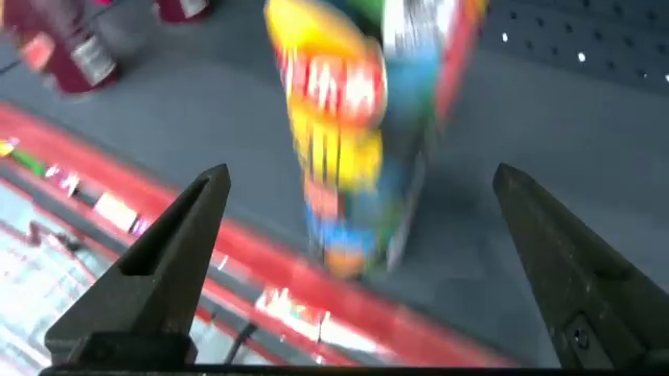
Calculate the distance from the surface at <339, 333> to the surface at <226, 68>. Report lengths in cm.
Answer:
28.0 centimeters
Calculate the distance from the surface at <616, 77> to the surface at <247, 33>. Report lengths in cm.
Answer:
38.1 centimeters
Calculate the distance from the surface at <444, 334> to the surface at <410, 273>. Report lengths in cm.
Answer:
4.1 centimeters
